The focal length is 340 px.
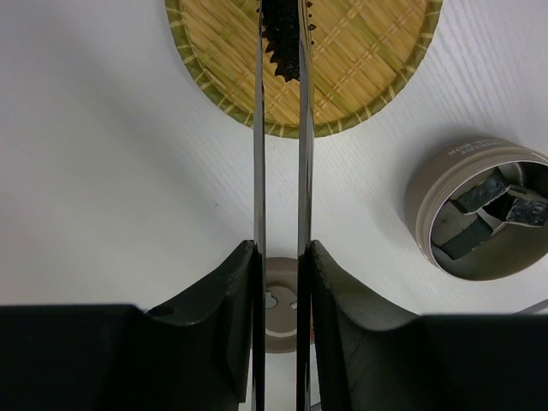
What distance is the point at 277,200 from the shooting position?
302 mm

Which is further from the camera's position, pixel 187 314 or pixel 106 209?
pixel 106 209

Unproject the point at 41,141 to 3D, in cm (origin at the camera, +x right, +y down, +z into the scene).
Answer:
(-19.5, -5.3, 27.2)

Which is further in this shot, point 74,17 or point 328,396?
point 74,17

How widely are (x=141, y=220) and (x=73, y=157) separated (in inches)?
3.04

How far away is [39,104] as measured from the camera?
0.847 ft

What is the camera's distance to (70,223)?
12.11 inches

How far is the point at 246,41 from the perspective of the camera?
232mm

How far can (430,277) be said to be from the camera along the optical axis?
1.136ft

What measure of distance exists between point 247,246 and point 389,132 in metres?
0.190

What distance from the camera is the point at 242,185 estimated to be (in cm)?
29.4

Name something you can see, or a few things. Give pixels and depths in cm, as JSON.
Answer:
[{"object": "yellow woven plate", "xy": [368, 60], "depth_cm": 23.8}]

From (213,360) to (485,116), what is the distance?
293 mm

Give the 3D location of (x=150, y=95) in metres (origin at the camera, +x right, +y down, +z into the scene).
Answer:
(-0.099, -0.085, 0.257)

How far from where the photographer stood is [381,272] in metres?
0.342

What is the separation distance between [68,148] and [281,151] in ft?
0.579

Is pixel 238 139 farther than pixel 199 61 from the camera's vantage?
Yes

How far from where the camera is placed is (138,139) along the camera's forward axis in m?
0.273
